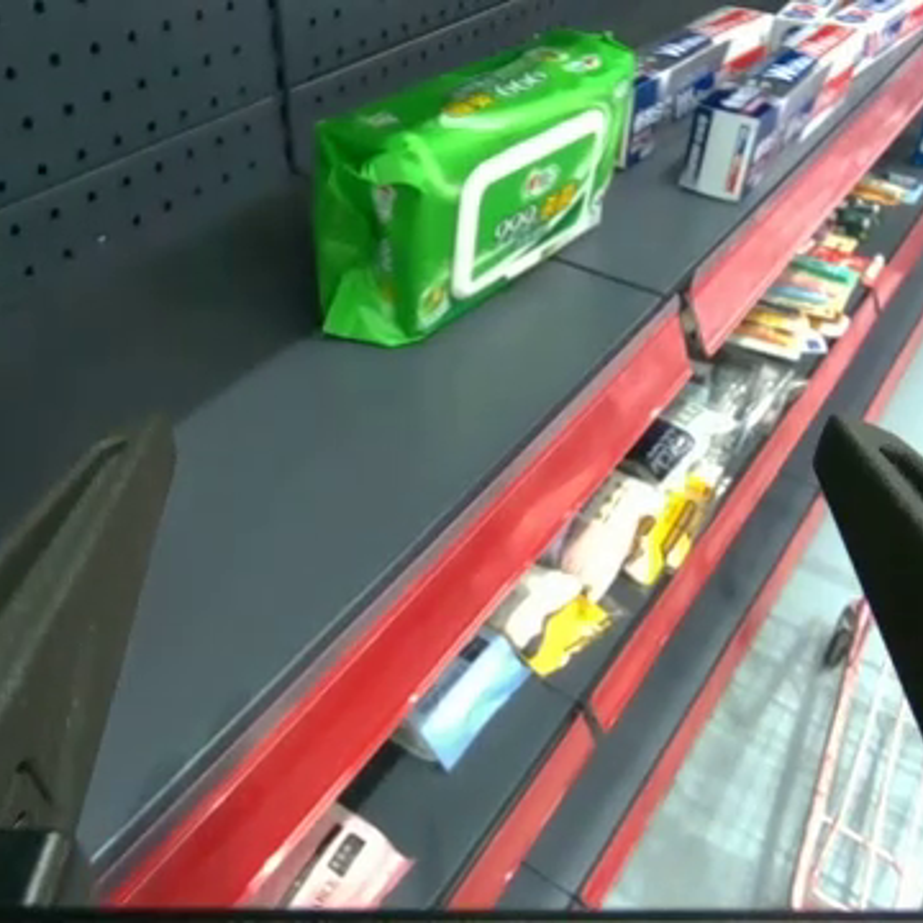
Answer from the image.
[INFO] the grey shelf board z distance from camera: 36.5 cm.
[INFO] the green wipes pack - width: 11.1 cm.
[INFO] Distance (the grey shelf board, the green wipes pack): 15.2 cm.
